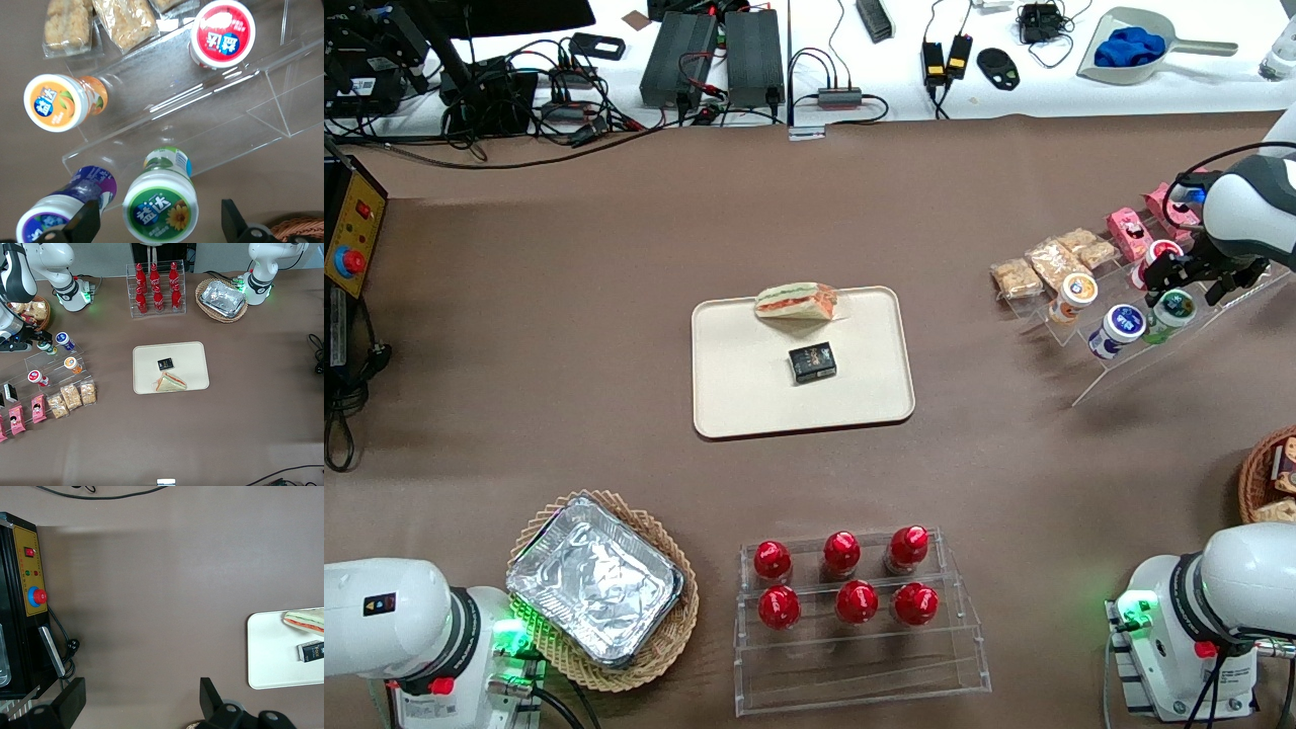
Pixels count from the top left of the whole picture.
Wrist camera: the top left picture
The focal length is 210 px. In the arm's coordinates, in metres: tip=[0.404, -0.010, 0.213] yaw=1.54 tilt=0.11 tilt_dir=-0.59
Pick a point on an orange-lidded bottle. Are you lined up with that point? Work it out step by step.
Orange-lidded bottle: pixel (56, 102)
Spot straight below the gripper: (162, 201)
Offset right in the image ≈ -0.103 m
Offset up in the image ≈ 0.071 m
Image right, in the arm's axes = (cos(yaw), sin(yaw)) = (cos(1.54), sin(1.54)) = (0.031, 1.000)
Image up, in the arm's axes = (-sin(yaw), cos(yaw)) = (-1.000, 0.031)
Move = offset right · image right + offset up · image up = -0.103 · (0.031, 1.000) + 0.071 · (-1.000, 0.031) = (-0.074, -0.101) m
Goal = tip + move = (0.404, -0.010) + (-0.074, -0.101) = (0.330, -0.111) m
Length of the move = √((-0.074)² + (-0.101)²) = 0.125 m
Lined up (within 0.02 m)? 0.125 ≥ 0.02, so no
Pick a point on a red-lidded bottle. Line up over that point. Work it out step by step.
Red-lidded bottle: pixel (223, 33)
Spot straight below the gripper: (162, 201)
Offset right in the image ≈ 0.049 m
Offset up in the image ≈ 0.127 m
Image right, in the arm's axes = (cos(yaw), sin(yaw)) = (cos(1.54), sin(1.54)) = (0.031, 1.000)
Image up, in the arm's axes = (-sin(yaw), cos(yaw)) = (-1.000, 0.031)
Move = offset right · image right + offset up · image up = 0.049 · (0.031, 1.000) + 0.127 · (-1.000, 0.031) = (-0.125, 0.053) m
Goal = tip + move = (0.404, -0.010) + (-0.125, 0.053) = (0.279, 0.043) m
Length of the move = √((-0.125)² + 0.053²) = 0.136 m
Lined up before the move (within 0.02 m)? 0.136 ≥ 0.02, so no
